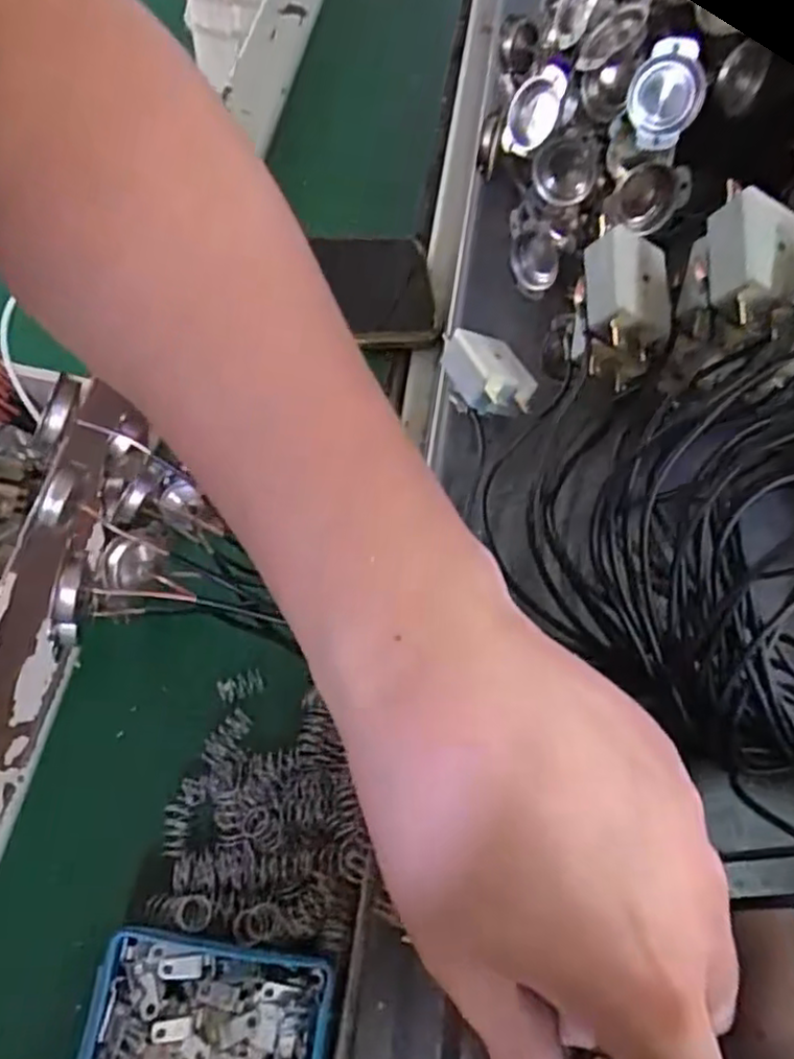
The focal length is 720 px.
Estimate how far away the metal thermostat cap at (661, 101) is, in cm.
30.4
